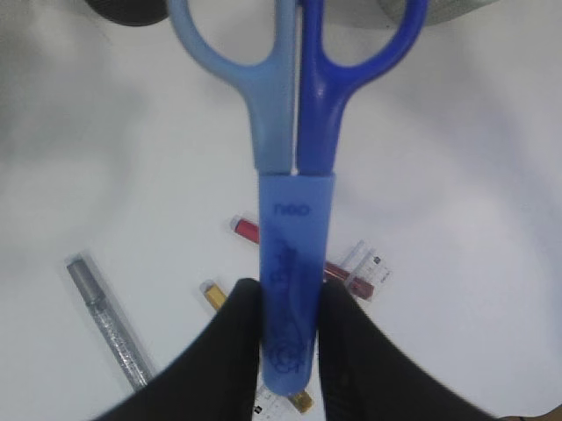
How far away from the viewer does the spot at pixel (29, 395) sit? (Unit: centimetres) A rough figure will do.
31 cm.
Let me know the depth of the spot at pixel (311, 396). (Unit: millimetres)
360 mm.
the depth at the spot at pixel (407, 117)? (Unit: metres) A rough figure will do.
0.38 m.
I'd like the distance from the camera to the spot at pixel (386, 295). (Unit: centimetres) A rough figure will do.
38 cm.
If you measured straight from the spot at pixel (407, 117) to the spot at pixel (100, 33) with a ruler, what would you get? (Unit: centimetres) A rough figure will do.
25 cm.
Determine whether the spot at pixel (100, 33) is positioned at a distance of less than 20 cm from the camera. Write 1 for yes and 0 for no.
0
